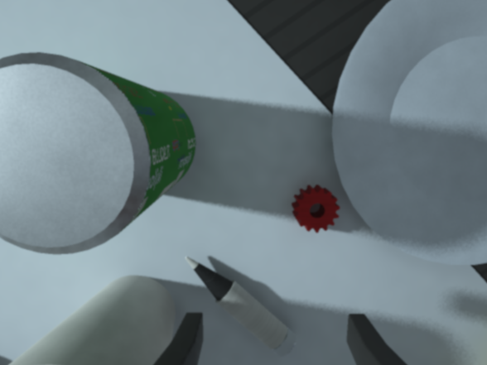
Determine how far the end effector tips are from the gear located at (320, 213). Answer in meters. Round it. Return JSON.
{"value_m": 0.10}
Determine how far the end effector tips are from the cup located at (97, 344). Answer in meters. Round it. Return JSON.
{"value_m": 0.08}
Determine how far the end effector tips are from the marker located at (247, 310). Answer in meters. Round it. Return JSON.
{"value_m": 0.09}
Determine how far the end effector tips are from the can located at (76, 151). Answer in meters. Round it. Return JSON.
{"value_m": 0.11}
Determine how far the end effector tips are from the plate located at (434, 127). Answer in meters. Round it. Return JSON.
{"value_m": 0.17}
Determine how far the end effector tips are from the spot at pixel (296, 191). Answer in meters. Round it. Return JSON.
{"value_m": 0.11}
